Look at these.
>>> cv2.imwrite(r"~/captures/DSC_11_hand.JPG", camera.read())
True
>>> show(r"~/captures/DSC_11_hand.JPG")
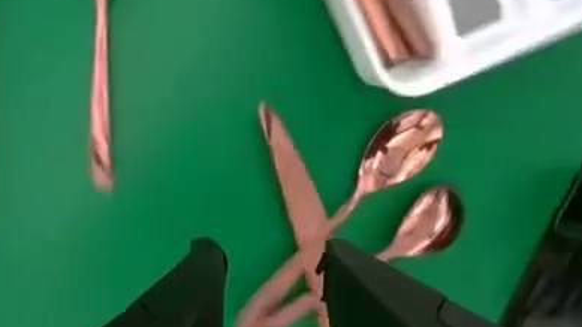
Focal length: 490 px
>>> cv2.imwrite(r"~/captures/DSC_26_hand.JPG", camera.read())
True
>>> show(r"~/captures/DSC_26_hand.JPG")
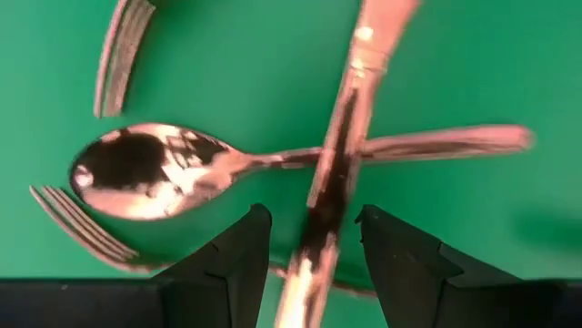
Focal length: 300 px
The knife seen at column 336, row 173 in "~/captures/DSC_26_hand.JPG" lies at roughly 11cm from the camera.
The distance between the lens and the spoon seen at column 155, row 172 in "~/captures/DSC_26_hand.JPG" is 10cm.
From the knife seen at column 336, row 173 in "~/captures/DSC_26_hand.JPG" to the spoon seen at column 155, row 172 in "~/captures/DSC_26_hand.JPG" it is 6cm.
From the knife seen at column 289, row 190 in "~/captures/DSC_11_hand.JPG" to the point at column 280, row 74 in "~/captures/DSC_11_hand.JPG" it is 7cm.
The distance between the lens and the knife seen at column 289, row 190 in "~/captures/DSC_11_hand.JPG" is 28cm.
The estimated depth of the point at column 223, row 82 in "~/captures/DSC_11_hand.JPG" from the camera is 27cm.
